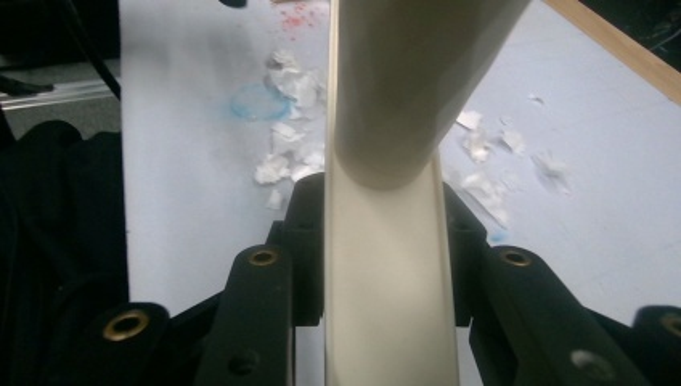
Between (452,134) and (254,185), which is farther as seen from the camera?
(452,134)

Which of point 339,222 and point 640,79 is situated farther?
point 640,79

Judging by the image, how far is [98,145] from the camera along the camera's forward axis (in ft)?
1.053

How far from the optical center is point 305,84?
1.009ft

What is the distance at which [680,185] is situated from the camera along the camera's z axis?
277 mm

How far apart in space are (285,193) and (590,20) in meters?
0.482

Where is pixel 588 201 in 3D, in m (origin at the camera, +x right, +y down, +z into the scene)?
(0.187, 0.006, 0.260)

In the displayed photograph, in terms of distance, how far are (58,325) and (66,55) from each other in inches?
54.88

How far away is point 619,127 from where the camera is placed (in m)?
0.313

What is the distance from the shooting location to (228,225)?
222mm

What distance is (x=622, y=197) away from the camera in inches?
10.45

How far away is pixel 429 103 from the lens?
65mm

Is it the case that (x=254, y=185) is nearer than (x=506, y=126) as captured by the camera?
Yes

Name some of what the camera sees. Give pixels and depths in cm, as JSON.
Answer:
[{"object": "brush handle", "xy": [386, 266], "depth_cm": 7.8}]

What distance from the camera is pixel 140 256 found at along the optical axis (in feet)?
0.675

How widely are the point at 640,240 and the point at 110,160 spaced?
429mm

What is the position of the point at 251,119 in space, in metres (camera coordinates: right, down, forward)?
(-0.070, -0.059, 0.278)
